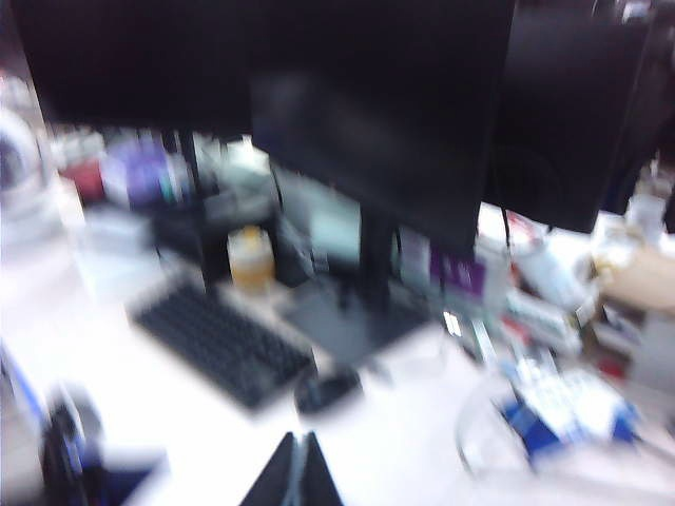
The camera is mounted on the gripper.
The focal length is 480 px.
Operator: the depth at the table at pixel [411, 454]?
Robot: 65.1 cm.
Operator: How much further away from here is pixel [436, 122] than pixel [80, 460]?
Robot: 11.4 cm.
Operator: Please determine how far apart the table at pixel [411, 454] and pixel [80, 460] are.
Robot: 40.1 cm.
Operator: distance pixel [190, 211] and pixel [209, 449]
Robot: 53.6 cm.
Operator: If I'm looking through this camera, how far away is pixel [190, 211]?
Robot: 103.3 cm.
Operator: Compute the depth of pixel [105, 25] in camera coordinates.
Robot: 93.7 cm.
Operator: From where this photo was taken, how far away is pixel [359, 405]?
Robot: 72.8 cm.
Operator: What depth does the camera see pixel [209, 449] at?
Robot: 66.2 cm.
